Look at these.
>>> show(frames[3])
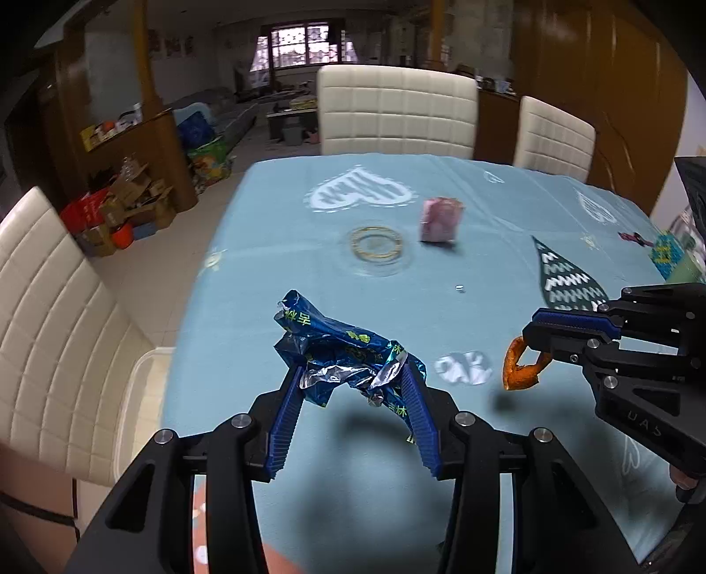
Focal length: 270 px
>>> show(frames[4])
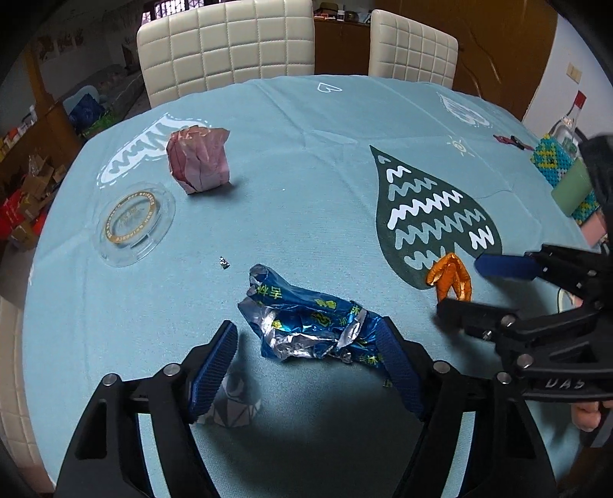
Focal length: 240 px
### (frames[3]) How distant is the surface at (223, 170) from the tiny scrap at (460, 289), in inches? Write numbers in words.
One hundred one inches

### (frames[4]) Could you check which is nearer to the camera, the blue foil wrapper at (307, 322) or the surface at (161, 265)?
The blue foil wrapper at (307, 322)

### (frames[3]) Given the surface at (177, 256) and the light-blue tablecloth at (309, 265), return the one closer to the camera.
The light-blue tablecloth at (309, 265)

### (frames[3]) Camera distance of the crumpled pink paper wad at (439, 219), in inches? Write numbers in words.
Eleven inches

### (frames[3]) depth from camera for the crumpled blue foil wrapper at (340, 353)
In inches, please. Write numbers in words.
Five inches

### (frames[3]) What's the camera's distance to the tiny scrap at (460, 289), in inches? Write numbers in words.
Eleven inches

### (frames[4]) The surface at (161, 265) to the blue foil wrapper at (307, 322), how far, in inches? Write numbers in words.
Five inches

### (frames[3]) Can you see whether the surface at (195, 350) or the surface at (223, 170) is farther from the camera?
The surface at (223, 170)

